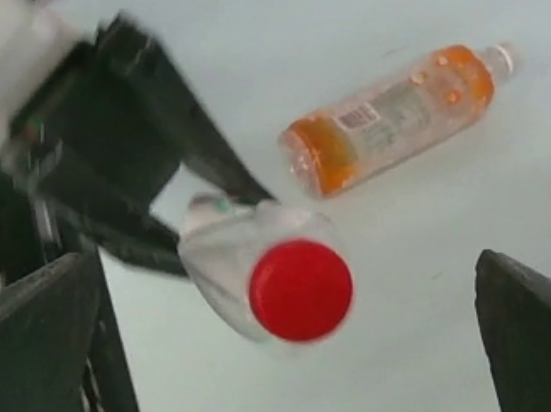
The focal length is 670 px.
Camera's-eye view: which sideways move, left or right, would risk hitting the bottle at pixel (407, 112)?
right

Which sits closer to the frame's left border: the bottle at pixel (407, 112) or the red cap at pixel (302, 282)?
the red cap

If the bottle at pixel (407, 112) and the red cap at pixel (302, 282) swapped places, would the bottle at pixel (407, 112) look bigger to the camera afterward?
yes

In 'the bottle at pixel (407, 112) is ___ the camera than the red cap at pixel (302, 282)', which phrase, closer to or farther from, would make the sentence right?
farther from

